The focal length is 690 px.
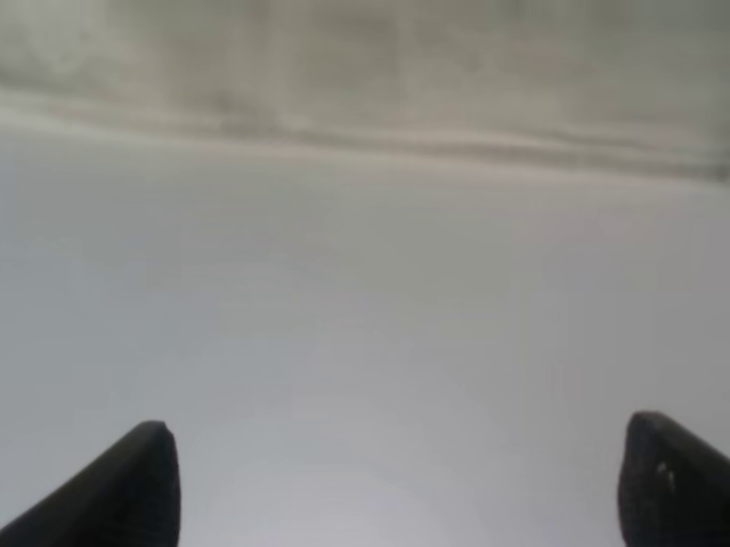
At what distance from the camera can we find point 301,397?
19.0cm

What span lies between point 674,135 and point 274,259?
0.332ft

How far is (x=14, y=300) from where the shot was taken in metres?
0.184

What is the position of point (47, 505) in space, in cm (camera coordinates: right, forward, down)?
(-4.3, 9.3, 3.0)

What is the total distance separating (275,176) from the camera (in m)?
0.172

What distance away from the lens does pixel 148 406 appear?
193 millimetres

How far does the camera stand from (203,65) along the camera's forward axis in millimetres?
162

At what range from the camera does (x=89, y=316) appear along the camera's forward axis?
18.5cm

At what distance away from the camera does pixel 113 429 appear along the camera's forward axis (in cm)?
19.5

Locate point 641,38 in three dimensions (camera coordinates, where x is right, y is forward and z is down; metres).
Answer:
(0.059, 0.153, -0.052)

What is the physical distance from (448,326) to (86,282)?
3.77 inches

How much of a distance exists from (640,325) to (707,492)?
9.1cm

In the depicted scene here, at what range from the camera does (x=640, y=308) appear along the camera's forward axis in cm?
17.8

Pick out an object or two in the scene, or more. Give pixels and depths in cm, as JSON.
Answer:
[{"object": "cream towel", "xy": [365, 58], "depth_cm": 15.7}]
